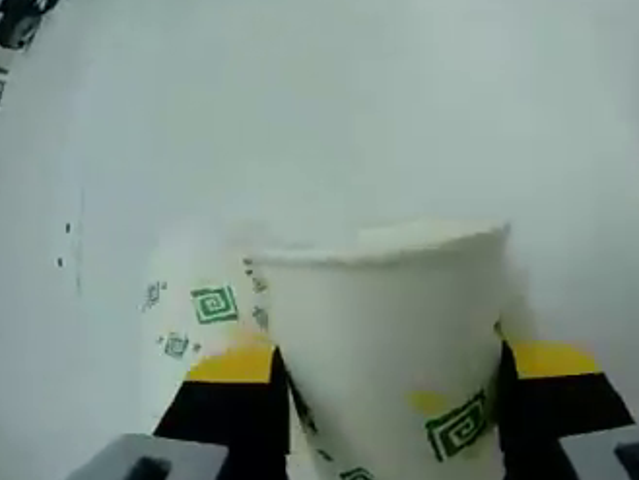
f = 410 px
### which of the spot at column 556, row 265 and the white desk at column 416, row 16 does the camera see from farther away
The white desk at column 416, row 16.

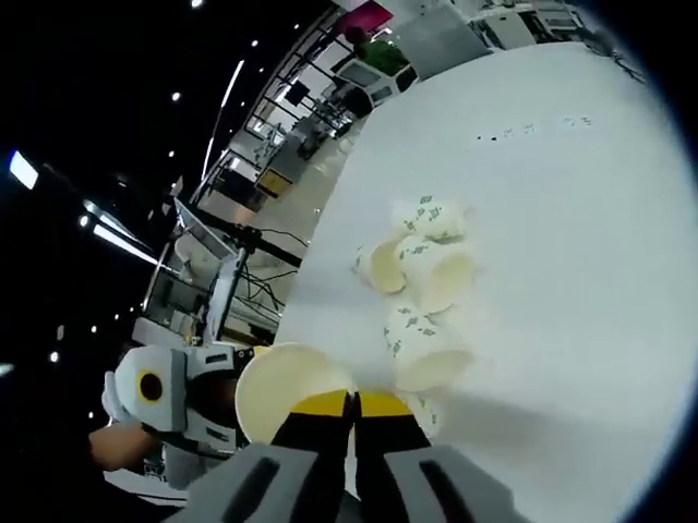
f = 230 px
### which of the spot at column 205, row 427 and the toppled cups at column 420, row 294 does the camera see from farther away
The toppled cups at column 420, row 294.

